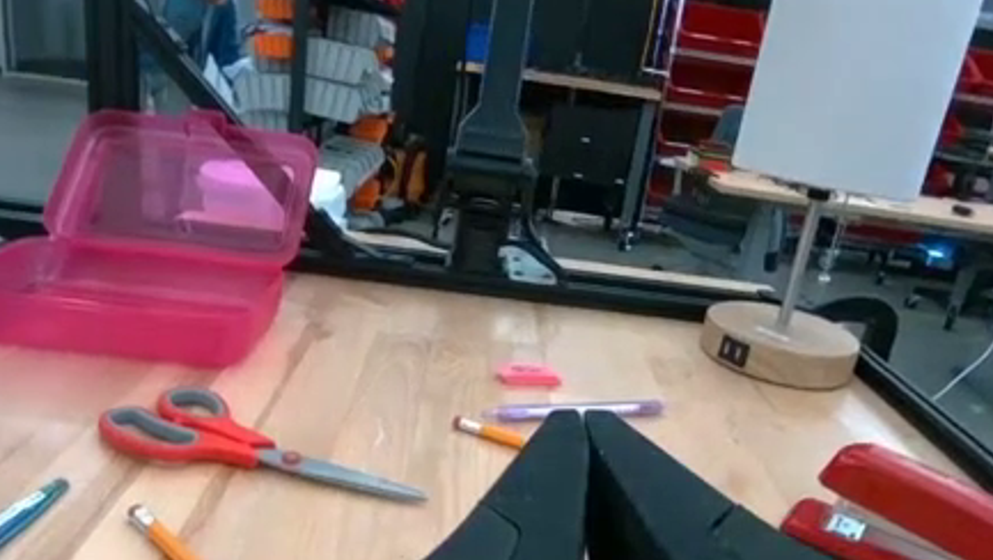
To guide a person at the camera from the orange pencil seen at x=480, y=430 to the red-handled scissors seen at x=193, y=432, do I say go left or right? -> Left.
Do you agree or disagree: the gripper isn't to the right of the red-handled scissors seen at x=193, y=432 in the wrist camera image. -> Disagree.
